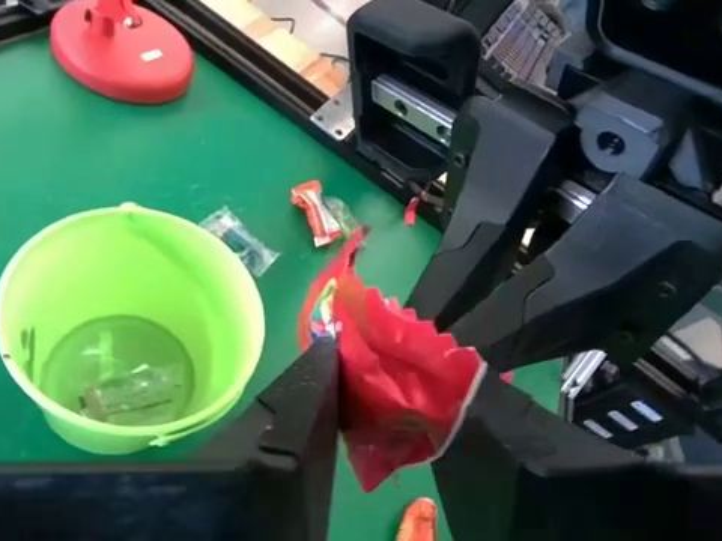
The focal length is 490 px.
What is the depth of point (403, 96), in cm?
16.8
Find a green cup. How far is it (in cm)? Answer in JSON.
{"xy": [125, 265], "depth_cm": 34.9}
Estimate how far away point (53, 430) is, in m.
0.328
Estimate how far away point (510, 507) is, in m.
0.062
